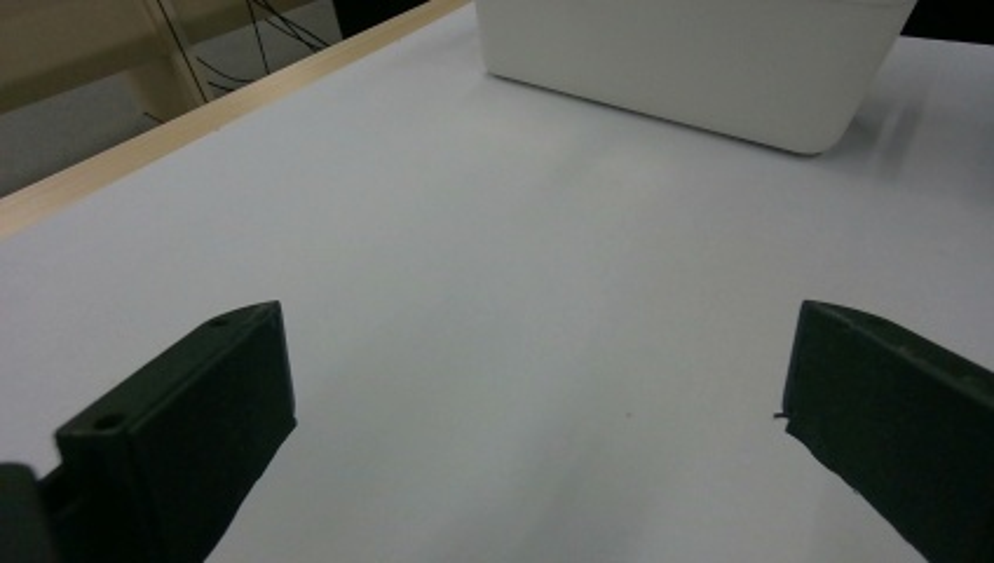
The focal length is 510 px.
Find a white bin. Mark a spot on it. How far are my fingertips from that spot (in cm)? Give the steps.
Where the fingertips would meet: at (540, 315), depth ≈ 11.4 cm
White bin: at (753, 69), depth ≈ 29.6 cm
Ahead = object depth - fingertip depth = 29.6 - 11.4 = 18.2 cm
Right of the fingertips ≈ 14.1 cm
Down from the fingertips ≈ -13.2 cm
Distance = √(ahead² + right² + down²) = √(18.2² + 14.1² + (-13.2)²) = 26.5 cm
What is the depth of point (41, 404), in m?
0.216
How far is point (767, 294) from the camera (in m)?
0.244
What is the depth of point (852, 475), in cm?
8.2
